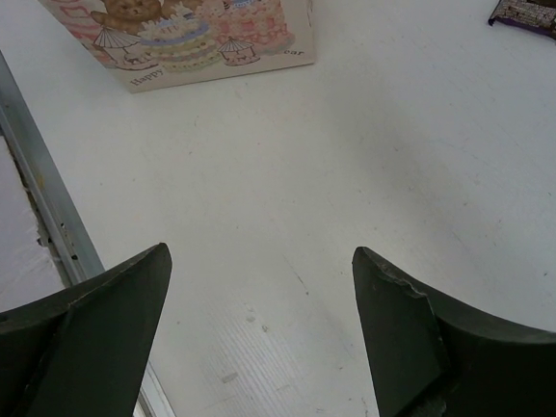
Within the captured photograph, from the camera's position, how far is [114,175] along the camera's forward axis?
1.305ft

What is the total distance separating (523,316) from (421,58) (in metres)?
0.252

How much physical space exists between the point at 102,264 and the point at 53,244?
66 mm

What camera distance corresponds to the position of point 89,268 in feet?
1.246

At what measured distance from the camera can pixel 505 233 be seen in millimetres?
315

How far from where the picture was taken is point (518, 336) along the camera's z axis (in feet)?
0.208

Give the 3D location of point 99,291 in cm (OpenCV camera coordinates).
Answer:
(-4.5, 2.1, 9.4)

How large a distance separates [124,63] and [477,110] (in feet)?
1.107

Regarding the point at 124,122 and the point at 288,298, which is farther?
the point at 124,122

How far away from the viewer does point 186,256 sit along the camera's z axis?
0.359 m

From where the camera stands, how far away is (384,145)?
355 mm

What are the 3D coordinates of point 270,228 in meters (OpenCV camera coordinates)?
(-0.007, 0.019, 0.352)

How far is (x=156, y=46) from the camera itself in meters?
0.344

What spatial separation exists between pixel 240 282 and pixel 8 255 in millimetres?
256

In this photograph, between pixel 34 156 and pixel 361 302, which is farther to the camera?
pixel 34 156

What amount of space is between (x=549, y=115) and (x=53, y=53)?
0.543 metres

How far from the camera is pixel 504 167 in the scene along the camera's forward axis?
0.330 metres

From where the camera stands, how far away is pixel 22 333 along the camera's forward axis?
0.064 metres

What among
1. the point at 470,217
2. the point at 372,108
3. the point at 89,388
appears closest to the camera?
the point at 89,388

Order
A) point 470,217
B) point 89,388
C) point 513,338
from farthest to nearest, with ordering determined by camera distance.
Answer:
point 470,217 > point 89,388 > point 513,338

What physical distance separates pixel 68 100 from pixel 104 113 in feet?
0.175

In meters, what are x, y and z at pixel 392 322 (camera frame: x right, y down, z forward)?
(0.031, 0.030, 0.100)

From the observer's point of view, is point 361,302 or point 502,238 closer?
point 361,302
